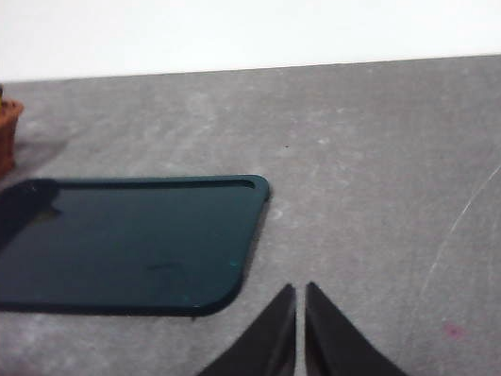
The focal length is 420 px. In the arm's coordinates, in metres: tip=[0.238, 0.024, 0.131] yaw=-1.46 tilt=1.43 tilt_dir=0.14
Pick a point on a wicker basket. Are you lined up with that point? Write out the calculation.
Wicker basket: pixel (2, 125)
Where the gripper would land, going straight down: below the image
Offset right in the image ≈ -0.308 m
Offset up in the image ≈ 0.320 m
Image right, in the arm's axes = (cos(yaw), sin(yaw)) = (cos(-1.46), sin(-1.46)) = (0.111, -0.994)
Image up, in the arm's axes = (-sin(yaw), cos(yaw)) = (0.994, 0.111)
Move = offset right × image right + offset up × image up = -0.308 × (0.111, -0.994) + 0.320 × (0.994, 0.111) = (0.284, 0.342) m
New position = tip + move = (0.238, 0.024) + (0.284, 0.342) = (0.522, 0.366) m
Length of the move = √(0.284² + 0.342²) = 0.445 m
Lined up (within 0.02 m)? 0.445 ≥ 0.02, so no
